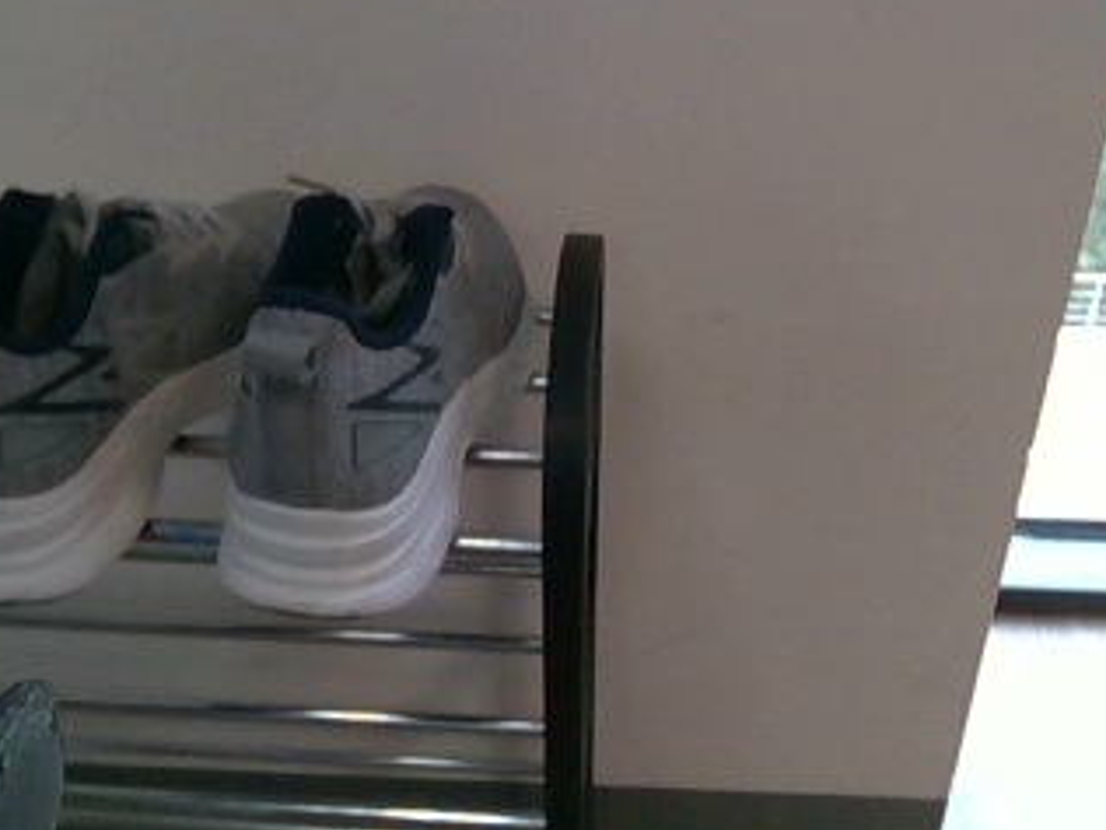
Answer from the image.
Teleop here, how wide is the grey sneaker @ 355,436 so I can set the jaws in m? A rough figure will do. 0.08
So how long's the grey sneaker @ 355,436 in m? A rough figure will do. 0.15
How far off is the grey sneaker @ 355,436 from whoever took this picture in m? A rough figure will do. 0.45
